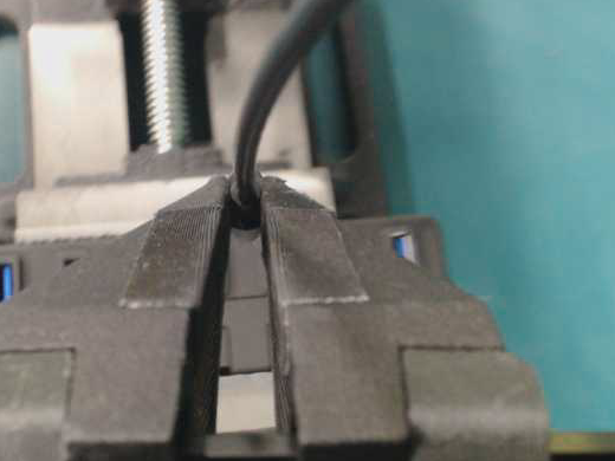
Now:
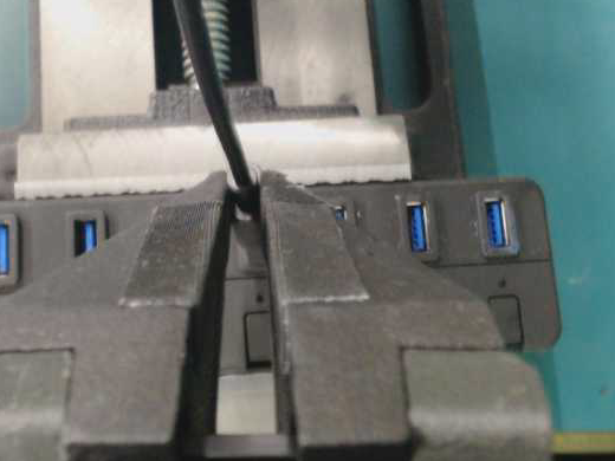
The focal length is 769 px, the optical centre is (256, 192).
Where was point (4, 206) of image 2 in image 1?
[7, 249]
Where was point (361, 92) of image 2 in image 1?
[298, 149]
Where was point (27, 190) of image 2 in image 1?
[26, 236]
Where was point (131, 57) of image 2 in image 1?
[108, 124]
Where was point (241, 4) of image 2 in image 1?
[197, 80]
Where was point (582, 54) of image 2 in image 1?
[486, 110]
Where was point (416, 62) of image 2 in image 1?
[348, 119]
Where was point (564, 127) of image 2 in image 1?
[472, 170]
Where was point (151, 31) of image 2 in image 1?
[124, 102]
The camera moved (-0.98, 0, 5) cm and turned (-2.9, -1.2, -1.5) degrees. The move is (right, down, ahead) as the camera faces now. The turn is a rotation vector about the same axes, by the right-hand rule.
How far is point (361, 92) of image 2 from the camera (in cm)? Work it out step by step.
In image 1: (298, 149)
Lens distortion: small
Without the rotation = (298, 149) rotated by (2.9, 1.2, 1.5) degrees = (316, 111)
Disparity in x = 316 - 361 = -45 px
Pixels from centre = 316 - 256 = 60 px
Depth = (focal length · move right - pixels from centre · move ahead) / disparity = (769 · (-0.98) - 60 · 5) / (-45) = (-753.62 - 300) / (-45) = -1053.62 / (-45) = 23.4 cm
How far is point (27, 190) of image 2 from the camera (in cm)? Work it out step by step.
In image 1: (26, 236)
Lens distortion: small
Without the rotation = (26, 236) rotated by (2.9, 1.2, 1.5) degrees = (43, 191)
Disparity in x = 43 - 27 = 16 px
Pixels from centre = 43 - 256 = -213 px
Depth = (focal length · move right - pixels from centre · move ahead) / disparity = (769 · (-0.98) - (-213) · 5) / 16 = (-753.62 - (-1065)) / 16 = 311.38 / 16 = 19.5 cm
